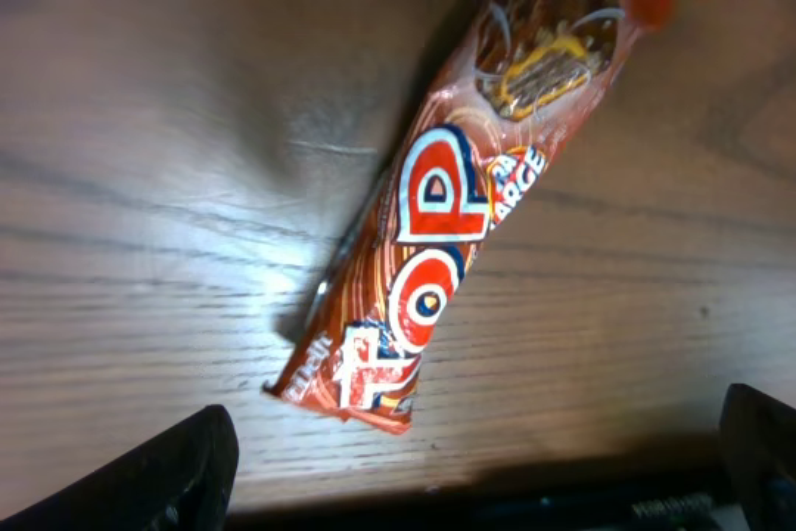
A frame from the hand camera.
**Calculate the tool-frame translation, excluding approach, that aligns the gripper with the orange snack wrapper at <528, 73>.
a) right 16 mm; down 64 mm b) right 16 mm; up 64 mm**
b

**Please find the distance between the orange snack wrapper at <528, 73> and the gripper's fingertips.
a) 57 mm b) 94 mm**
b

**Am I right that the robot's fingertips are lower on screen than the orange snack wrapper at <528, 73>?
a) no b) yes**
b

